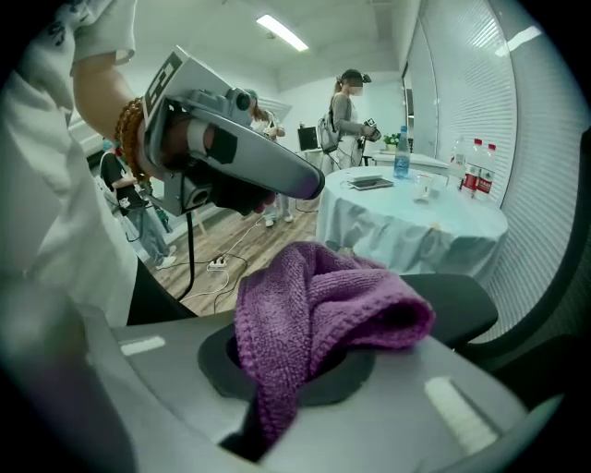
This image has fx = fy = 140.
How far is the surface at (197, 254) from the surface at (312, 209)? Around 1.70 m.
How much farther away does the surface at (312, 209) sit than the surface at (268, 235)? Around 0.45 m.
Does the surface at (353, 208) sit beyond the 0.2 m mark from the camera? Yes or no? Yes.
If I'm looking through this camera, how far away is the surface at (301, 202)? Around 2.35 m.
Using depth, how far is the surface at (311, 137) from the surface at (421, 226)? Around 3.29 m.
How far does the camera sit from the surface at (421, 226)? Around 0.23 m.
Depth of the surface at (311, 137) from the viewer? Around 2.77 m.
